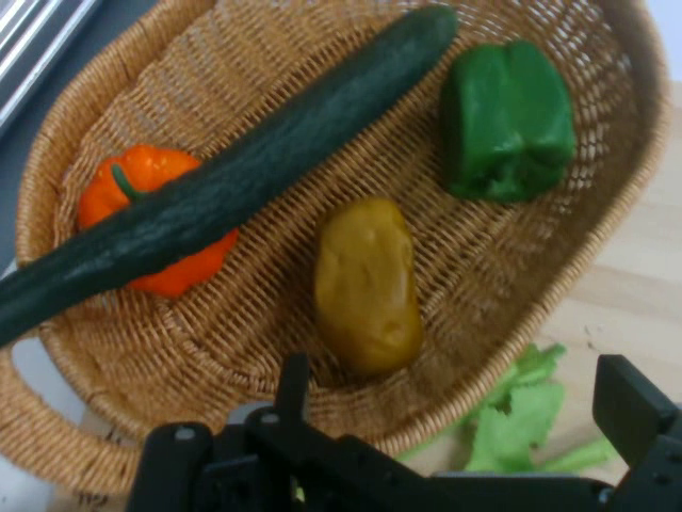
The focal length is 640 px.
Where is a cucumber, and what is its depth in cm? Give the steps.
Location: (265, 159)
Endpoints: (213, 158), (251, 216)
Size in the image = √((251 - 213)² + (216 - 158)²) = 69 px
Real size ≈ 3.3 cm
Depth = focal length · real size / size in the image = 640 · 3.3 / 69 = 30.6 cm
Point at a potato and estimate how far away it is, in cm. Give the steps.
Location: (369, 284)
Endpoints: (353, 201), (375, 376)
Size in the image = √((375 - 353)² + (376 - 201)²) = 176 px
Real size ≈ 9.0 cm
Depth = focal length · real size / size in the image = 640 · 9.0 / 176 = 32.7 cm
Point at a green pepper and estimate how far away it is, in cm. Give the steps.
Location: (507, 118)
Endpoints: (496, 45), (513, 201)
Size in the image = √((513 - 496)² + (201 - 45)²) = 157 px
Real size ≈ 8.6 cm
Depth = focal length · real size / size in the image = 640 · 8.6 / 157 = 35.1 cm
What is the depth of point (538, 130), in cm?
33.0
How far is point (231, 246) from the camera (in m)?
0.377
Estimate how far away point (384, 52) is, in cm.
37.1
